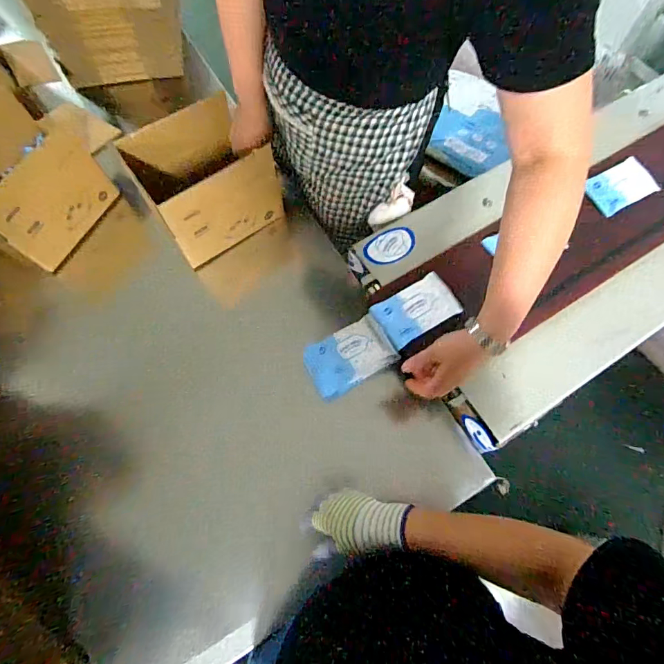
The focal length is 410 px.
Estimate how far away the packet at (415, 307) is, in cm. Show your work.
Opposite edges: (380, 331), (449, 289)
Actual span ~ 13.8 cm
Span in pixels = sqrt((449 - 380)**2 + (331 - 289)**2) = 81 px
Distance = focal length * actual span / span in pixels = 410 * 13.8 / 81 = 69.9 cm
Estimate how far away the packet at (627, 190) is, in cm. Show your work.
Opposite edges: (591, 202), (648, 171)
Actual span ~ 12.9 cm
Span in pixels = sqrt((648 - 591)**2 + (202 - 171)**2) = 65 px
Distance = focal length * actual span / span in pixels = 410 * 12.9 / 65 = 81.4 cm
